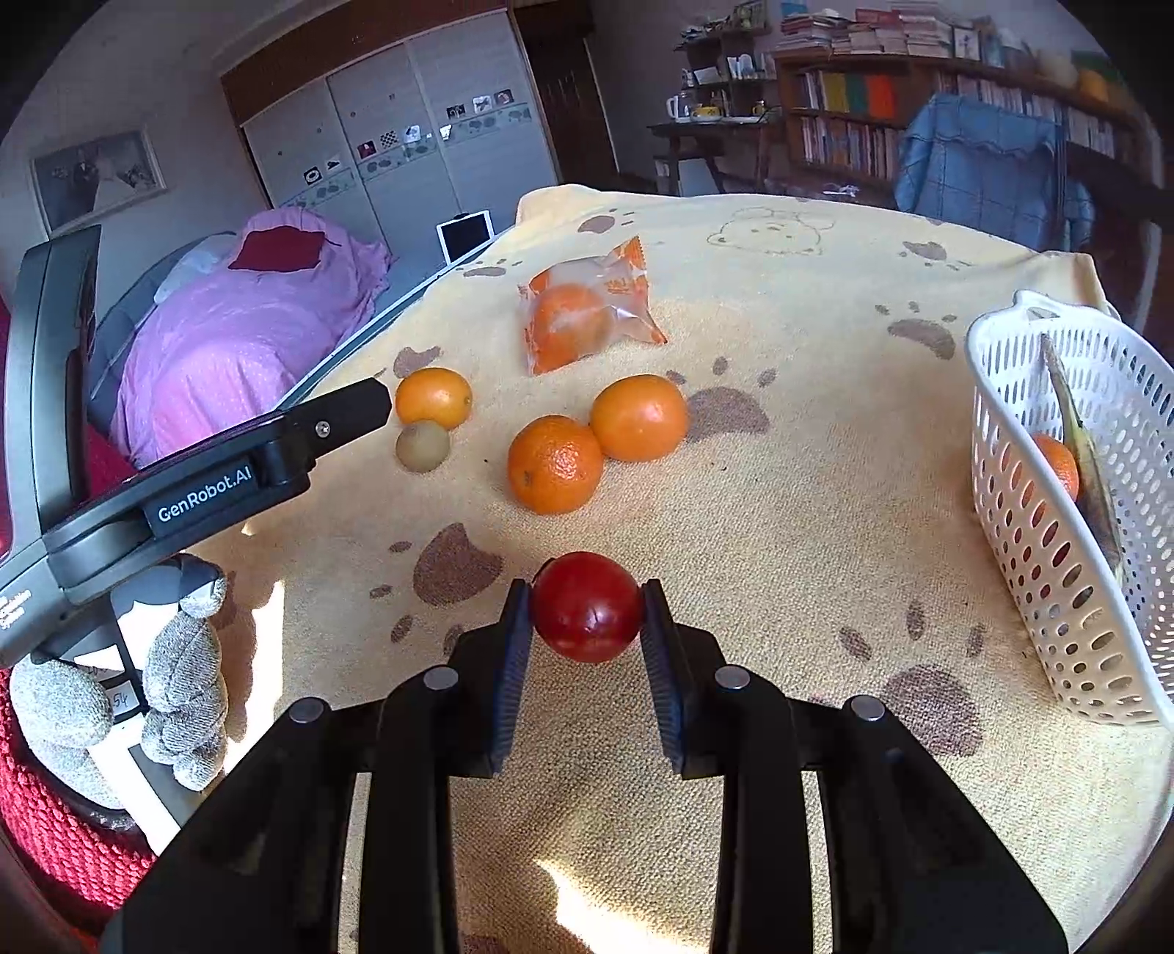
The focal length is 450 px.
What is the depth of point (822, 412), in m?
0.192
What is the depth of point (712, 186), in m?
2.594
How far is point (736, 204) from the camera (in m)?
0.381
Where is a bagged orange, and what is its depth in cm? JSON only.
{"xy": [580, 306], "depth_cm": 24.1}
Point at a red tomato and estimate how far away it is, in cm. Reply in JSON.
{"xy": [588, 604], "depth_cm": 10.8}
